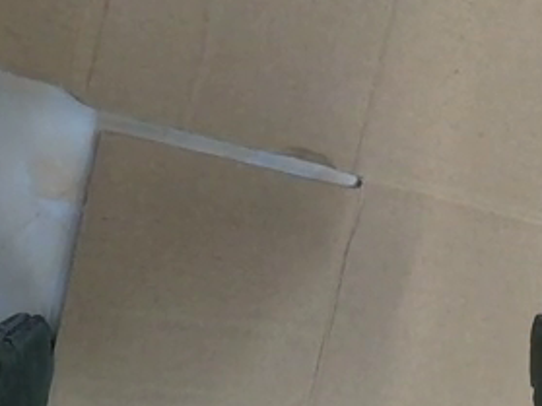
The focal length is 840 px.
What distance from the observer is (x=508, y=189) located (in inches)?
7.92

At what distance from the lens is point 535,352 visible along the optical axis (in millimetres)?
146

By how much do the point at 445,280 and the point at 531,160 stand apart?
37 millimetres

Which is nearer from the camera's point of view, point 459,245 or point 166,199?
point 166,199

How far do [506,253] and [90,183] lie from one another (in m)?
0.105

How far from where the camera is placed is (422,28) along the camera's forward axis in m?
0.182

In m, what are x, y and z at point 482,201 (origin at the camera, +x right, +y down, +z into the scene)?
(0.050, 0.000, 0.198)

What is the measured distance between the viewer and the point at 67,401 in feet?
0.513

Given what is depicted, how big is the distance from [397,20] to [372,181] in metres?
0.034

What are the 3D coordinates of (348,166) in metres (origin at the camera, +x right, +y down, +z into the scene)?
(0.017, -0.008, 0.178)

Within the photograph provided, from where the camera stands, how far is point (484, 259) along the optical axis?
7.91 inches

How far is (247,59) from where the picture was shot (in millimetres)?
163

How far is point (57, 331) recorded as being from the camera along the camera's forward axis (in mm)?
154

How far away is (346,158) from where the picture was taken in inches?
7.00

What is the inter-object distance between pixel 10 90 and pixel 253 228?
0.178 feet

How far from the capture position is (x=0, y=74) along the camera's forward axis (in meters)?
0.142

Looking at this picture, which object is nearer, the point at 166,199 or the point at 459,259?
the point at 166,199

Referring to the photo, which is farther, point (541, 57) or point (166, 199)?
point (541, 57)

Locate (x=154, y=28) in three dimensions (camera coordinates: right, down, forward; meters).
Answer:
(-0.021, -0.032, 0.154)

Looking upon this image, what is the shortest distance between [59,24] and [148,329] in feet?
0.193

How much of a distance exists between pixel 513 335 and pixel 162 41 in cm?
11.7
